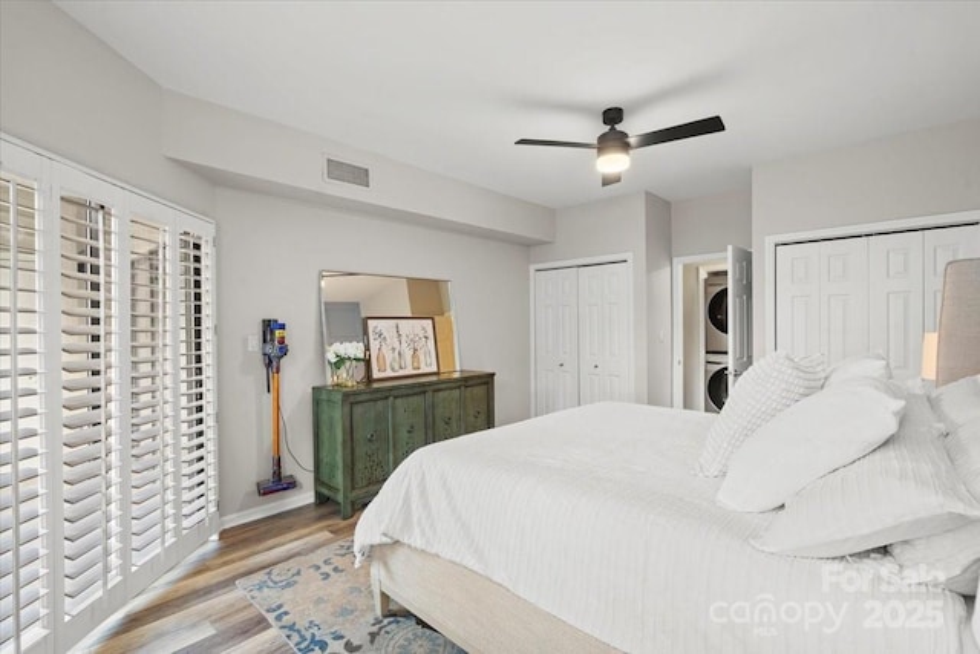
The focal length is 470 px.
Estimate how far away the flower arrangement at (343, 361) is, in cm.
353.7
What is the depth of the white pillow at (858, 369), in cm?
170.0
